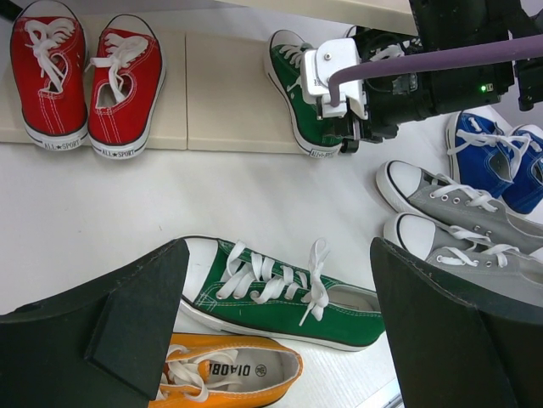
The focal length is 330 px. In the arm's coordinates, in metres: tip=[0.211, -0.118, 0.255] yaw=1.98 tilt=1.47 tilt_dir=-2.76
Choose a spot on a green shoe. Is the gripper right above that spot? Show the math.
Green shoe: pixel (316, 139)
Spot straight below the gripper: (229, 339)
Gap right in the picture ~ 0.096 m
Gap up in the picture ~ 0.267 m
Picture right, in the arm's axes = (cos(yaw), sin(yaw)) = (cos(1.98), sin(1.98)) = (-0.398, 0.917)
Picture up, in the arm's axes = (-sin(yaw), cos(yaw)) = (-0.917, -0.398)
Move = gap right * picture right + gap up * picture up = 0.096 * (-0.398, 0.917) + 0.267 * (-0.917, -0.398) = (-0.283, -0.018) m
Target = tip + move = (0.211, -0.118) + (-0.283, -0.018) = (-0.072, -0.136) m
Length of the move = sqrt((-0.283)**2 + (-0.018)**2) = 0.284 m
Lined up (within 0.02 m)? 0.284 >= 0.02, so no
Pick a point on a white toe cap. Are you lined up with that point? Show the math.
White toe cap: pixel (404, 174)
Spot straight below the gripper: (229, 339)
Gap right in the picture ~ 0.235 m
Gap up in the picture ~ 0.242 m
Picture right, in the arm's axes = (cos(yaw), sin(yaw)) = (cos(1.98), sin(1.98)) = (-0.398, 0.917)
Picture up, in the arm's axes = (-sin(yaw), cos(yaw)) = (-0.917, -0.398)
Move = gap right * picture right + gap up * picture up = 0.235 * (-0.398, 0.917) + 0.242 * (-0.917, -0.398) = (-0.315, 0.119) m
Target = tip + move = (0.211, -0.118) + (-0.315, 0.119) = (-0.104, 0.001) m
Length of the move = sqrt((-0.315)**2 + 0.119**2) = 0.337 m
Lined up (within 0.02 m)? 0.337 >= 0.02, so no
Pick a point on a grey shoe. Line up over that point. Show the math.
Grey shoe: pixel (417, 191)
Spot straight below the gripper: (229, 339)
Gap right in the picture ~ 0.249 m
Gap up in the picture ~ 0.213 m
Picture right, in the arm's axes = (cos(yaw), sin(yaw)) = (cos(1.98), sin(1.98)) = (-0.398, 0.917)
Picture up, in the arm's axes = (-sin(yaw), cos(yaw)) = (-0.917, -0.398)
Move = gap right * picture right + gap up * picture up = 0.249 * (-0.398, 0.917) + 0.213 * (-0.917, -0.398) = (-0.294, 0.144) m
Target = tip + move = (0.211, -0.118) + (-0.294, 0.144) = (-0.083, 0.026) m
Length of the move = sqrt((-0.294)**2 + 0.144**2) = 0.327 m
Lined up to begin with (within 0.02 m)? 0.327 >= 0.02, so no
